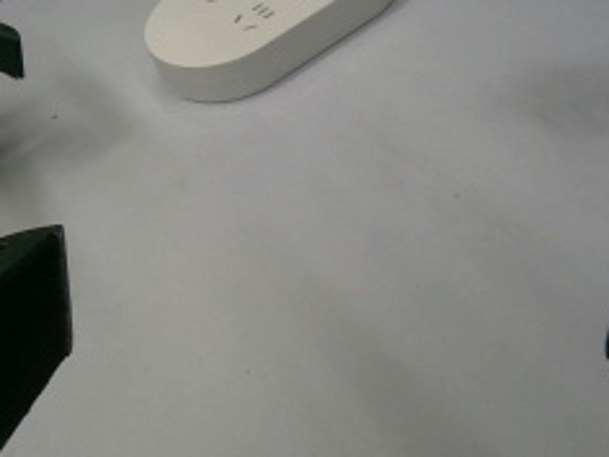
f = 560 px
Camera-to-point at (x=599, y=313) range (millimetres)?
~226 millimetres
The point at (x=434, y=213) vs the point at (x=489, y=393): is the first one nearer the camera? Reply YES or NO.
NO
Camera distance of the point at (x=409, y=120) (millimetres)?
~302 millimetres
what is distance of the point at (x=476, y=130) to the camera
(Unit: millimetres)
~288 millimetres
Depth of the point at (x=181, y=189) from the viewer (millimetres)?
~305 millimetres
